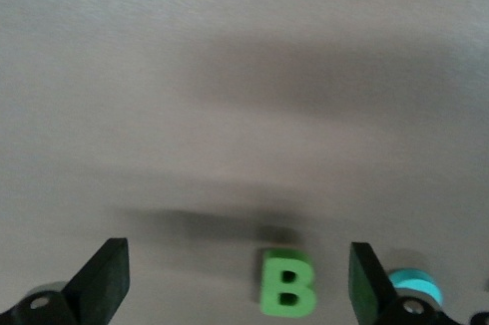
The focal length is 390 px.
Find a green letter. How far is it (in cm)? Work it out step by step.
Location: (287, 295)
Edge pixels: (261, 282), (311, 282)
Apparent size = 311 - 261 = 50 px
Actual size ≈ 2.3 cm
Distance = focal length · actual size / apparent size = 390 · 2.3 / 50 = 17.9 cm
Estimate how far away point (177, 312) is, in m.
0.19
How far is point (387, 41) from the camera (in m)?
0.16
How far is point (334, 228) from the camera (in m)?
0.18
